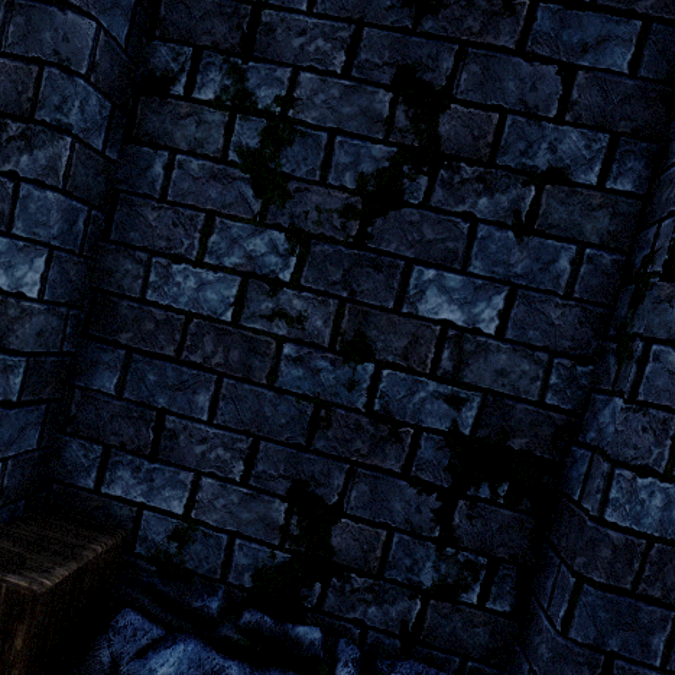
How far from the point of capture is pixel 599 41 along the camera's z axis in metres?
1.64

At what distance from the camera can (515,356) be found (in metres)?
1.64

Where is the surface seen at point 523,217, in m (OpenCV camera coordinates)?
(0.66, -0.42, 1.65)

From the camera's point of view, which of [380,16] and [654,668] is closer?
[654,668]

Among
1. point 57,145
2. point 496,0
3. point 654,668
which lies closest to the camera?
point 654,668

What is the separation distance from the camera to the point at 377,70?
1728 millimetres

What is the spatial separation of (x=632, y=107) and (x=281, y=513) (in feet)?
6.23

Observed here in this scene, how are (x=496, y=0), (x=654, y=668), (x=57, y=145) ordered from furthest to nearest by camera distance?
(x=496, y=0) > (x=57, y=145) > (x=654, y=668)

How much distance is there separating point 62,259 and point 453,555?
175cm

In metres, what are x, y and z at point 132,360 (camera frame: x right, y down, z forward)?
(-0.79, 0.09, 1.80)

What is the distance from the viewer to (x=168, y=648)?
1.54 metres

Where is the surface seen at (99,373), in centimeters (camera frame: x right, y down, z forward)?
(-93, 15, 181)

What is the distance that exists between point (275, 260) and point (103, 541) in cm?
119

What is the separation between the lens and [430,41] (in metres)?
1.71

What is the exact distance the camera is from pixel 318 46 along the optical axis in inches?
69.1

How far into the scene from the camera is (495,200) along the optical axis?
166cm

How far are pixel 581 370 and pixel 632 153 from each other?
761mm

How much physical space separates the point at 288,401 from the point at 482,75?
4.42 ft

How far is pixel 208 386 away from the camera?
5.78 ft

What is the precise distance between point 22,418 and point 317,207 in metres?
1.29

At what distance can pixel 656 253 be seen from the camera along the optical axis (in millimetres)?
1409

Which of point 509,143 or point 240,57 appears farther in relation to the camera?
point 240,57

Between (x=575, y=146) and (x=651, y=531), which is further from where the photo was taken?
(x=575, y=146)
